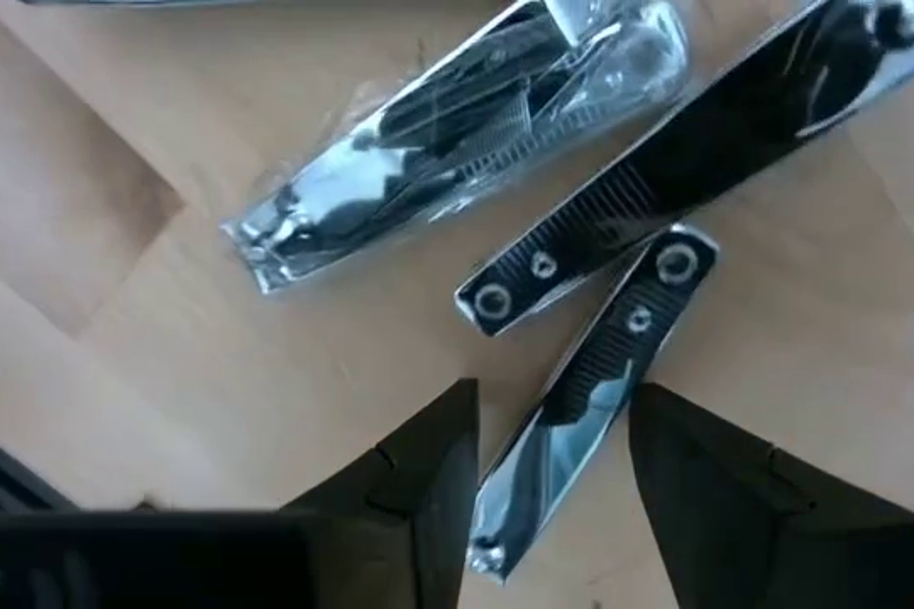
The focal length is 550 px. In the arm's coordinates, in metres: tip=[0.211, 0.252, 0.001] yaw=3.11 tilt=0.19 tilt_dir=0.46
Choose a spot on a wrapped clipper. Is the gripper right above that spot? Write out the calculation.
Wrapped clipper: pixel (454, 144)
Spot straight below the gripper: (551, 399)
Offset right in the image ≈ -0.017 m
Offset up in the image ≈ 0.051 m
Image right, in the arm's axes = (cos(yaw), sin(yaw)) = (cos(3.11), sin(3.11)) = (-1.000, 0.032)
Image up, in the arm's axes = (-sin(yaw), cos(yaw)) = (-0.032, -1.000)
Move = offset right * image right + offset up * image up = -0.017 * (-1.000, 0.032) + 0.051 * (-0.032, -1.000) = (0.015, -0.052) m
Target = tip + move = (0.211, 0.252) + (0.015, -0.052) = (0.226, 0.200) m
Length of the move = sqrt(0.015^2 + (-0.052)^2) = 0.054 m
Lined up (within 0.02 m)? 0.054 >= 0.02, so no
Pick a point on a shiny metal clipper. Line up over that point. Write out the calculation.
Shiny metal clipper: pixel (589, 398)
Spot straight below the gripper: (551, 399)
Offset right in the image ≈ 0.007 m
Offset up in the image ≈ 0.007 m
Image right, in the arm's axes = (cos(yaw), sin(yaw)) = (cos(3.11), sin(3.11)) = (-1.000, 0.032)
Image up, in the arm's axes = (-sin(yaw), cos(yaw)) = (-0.032, -1.000)
Move = offset right * image right + offset up * image up = 0.007 * (-1.000, 0.032) + 0.007 * (-0.032, -1.000) = (-0.007, -0.007) m
Target = tip + move = (0.211, 0.252) + (-0.007, -0.007) = (0.204, 0.245) m
Length of the move = sqrt((-0.007)^2 + (-0.007)^2) = 0.010 m
Lined up to begin with (within 0.02 m)? 0.010 < 0.02, so yes
